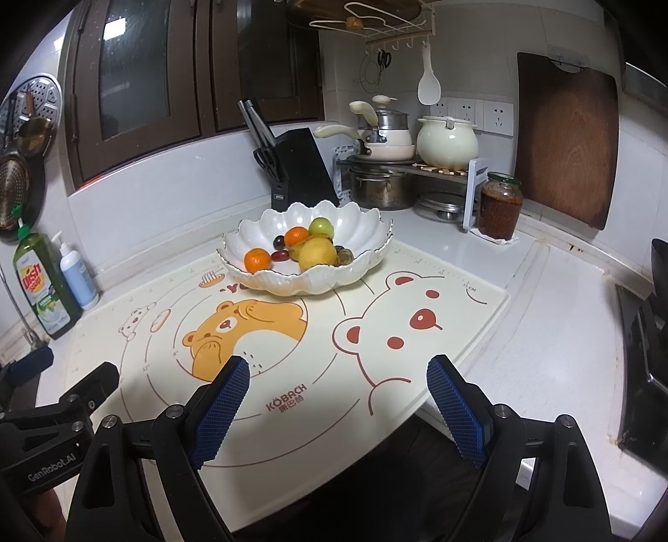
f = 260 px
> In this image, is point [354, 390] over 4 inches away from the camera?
yes
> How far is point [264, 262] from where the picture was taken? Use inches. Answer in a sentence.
The camera sees point [264, 262] at a depth of 15.5 inches.
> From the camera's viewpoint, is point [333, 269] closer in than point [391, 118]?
yes
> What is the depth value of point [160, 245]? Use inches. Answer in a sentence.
The photo places point [160, 245] at a depth of 19.6 inches.
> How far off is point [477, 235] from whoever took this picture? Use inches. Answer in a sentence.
The distance from the camera to point [477, 235] comes out to 20.6 inches.
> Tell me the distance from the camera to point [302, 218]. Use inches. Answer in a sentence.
The photo places point [302, 218] at a depth of 20.3 inches.
